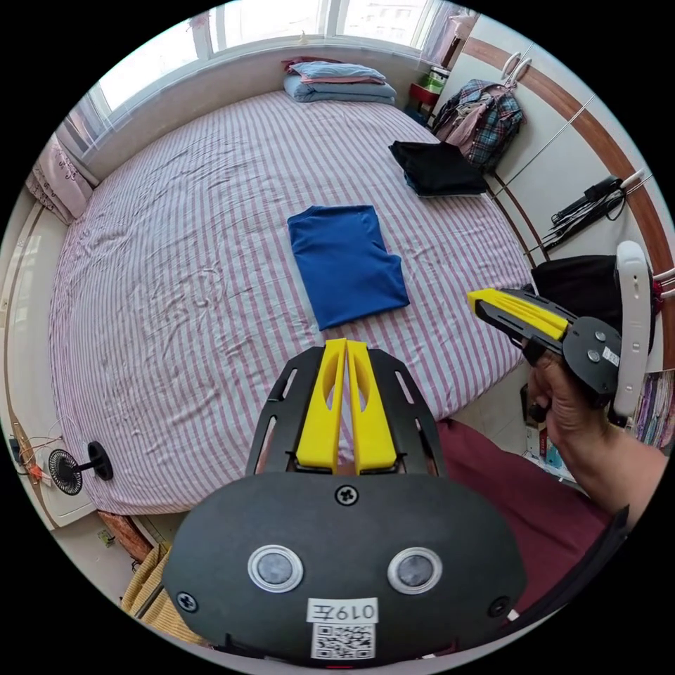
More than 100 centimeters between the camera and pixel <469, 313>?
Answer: No
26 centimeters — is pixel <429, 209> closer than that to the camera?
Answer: No
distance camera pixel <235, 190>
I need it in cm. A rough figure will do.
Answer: 54 centimeters
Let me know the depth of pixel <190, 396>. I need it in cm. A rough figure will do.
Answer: 48 centimeters
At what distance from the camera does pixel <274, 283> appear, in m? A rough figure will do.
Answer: 0.53 meters
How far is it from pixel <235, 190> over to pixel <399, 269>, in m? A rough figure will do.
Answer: 0.66 meters
